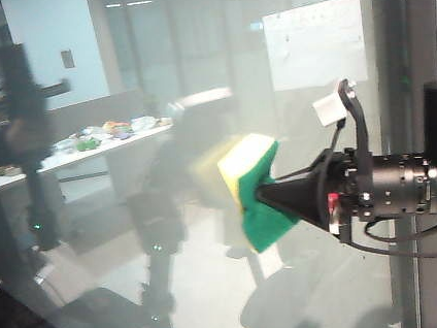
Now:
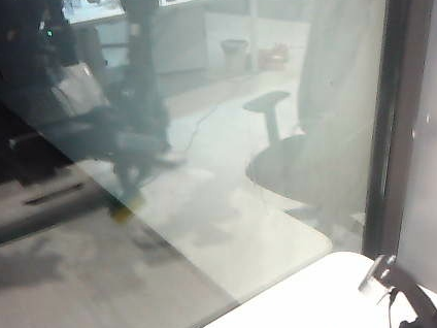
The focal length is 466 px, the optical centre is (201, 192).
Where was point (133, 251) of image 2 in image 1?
out of view
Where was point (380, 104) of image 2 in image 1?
[401, 292]
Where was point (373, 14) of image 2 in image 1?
hidden
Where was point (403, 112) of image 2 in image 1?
[428, 300]
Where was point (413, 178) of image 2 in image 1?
out of view
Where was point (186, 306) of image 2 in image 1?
out of view
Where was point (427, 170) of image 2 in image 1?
out of view
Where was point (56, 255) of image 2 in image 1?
out of view
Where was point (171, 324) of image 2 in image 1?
out of view
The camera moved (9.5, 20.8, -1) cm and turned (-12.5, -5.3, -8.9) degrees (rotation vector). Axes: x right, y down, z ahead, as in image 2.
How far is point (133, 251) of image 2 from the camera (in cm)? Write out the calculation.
Same point in image 1: out of view, so can't triangulate
Depth ~ 90.7 cm
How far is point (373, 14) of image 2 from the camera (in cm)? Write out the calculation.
Same point in image 1: hidden, so can't triangulate
Depth ~ 78.8 cm
